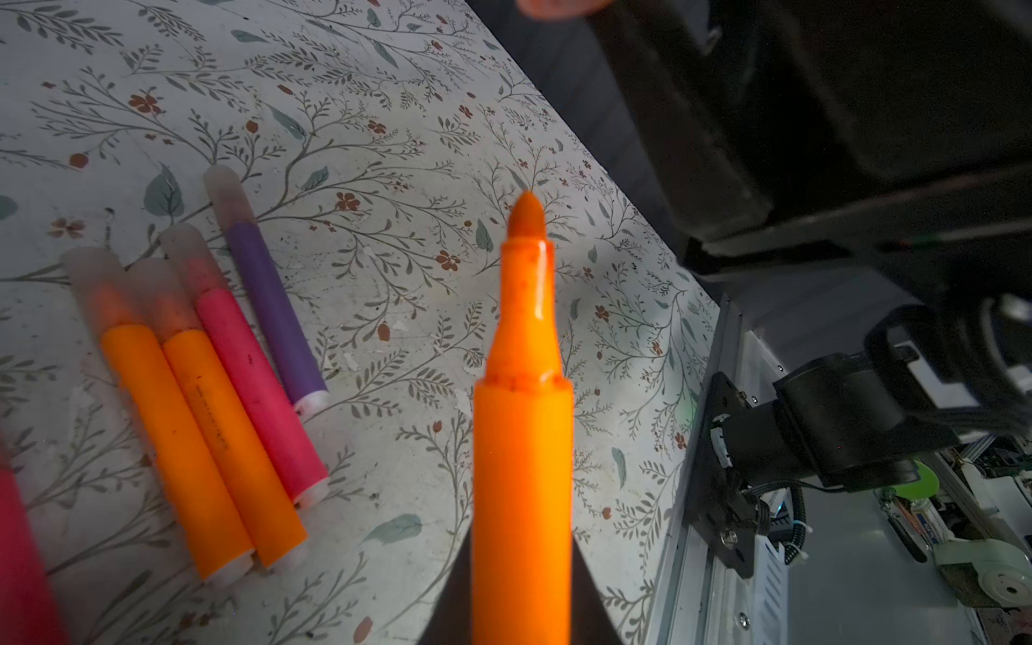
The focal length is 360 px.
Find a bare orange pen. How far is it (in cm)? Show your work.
Pixel: (521, 560)
Opposite edges: (474, 418), (573, 419)
Size in pixels = sqrt((573 - 474)^2 + (419 - 418)^2) = 99 px
Physical size ≈ 1.4 cm
Distance from the camera = focal length * physical size / size in pixels = 360 * 1.4 / 99 = 5.1 cm
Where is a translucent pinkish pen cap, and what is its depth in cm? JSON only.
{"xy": [231, 205], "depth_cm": 18.4}
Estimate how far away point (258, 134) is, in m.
0.228
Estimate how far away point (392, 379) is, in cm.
20.2
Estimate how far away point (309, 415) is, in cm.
17.1
